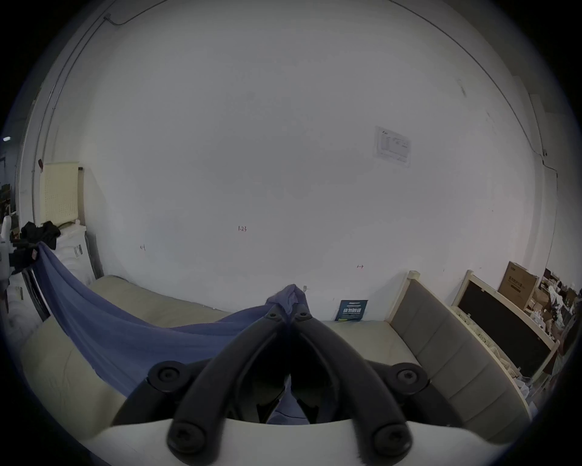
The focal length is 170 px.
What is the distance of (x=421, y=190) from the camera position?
0.753m

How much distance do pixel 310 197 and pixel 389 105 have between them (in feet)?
2.184

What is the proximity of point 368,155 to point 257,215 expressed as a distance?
1.944 ft

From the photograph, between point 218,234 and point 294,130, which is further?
point 218,234

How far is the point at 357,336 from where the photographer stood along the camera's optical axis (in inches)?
30.13

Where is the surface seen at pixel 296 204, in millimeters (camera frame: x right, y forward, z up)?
(21, 757, 126)

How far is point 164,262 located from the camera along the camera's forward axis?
0.802m

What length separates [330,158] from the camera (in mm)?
709

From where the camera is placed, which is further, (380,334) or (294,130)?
(380,334)

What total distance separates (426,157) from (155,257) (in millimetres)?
1648

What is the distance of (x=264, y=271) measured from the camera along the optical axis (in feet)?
2.731

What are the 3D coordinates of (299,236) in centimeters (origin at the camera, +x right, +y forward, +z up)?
(3.9, 79.4, -1.3)

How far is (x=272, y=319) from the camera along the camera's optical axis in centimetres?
8.9

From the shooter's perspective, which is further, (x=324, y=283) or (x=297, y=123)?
(x=324, y=283)

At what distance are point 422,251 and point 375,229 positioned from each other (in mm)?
397

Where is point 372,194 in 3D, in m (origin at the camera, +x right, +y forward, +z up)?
(0.391, 0.754, 0.188)

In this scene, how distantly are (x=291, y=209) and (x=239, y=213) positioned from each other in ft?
0.770

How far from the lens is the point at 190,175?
0.701 metres

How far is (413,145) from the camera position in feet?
2.263

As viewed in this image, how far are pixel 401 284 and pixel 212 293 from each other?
111.4cm

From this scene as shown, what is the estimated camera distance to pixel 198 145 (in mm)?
666
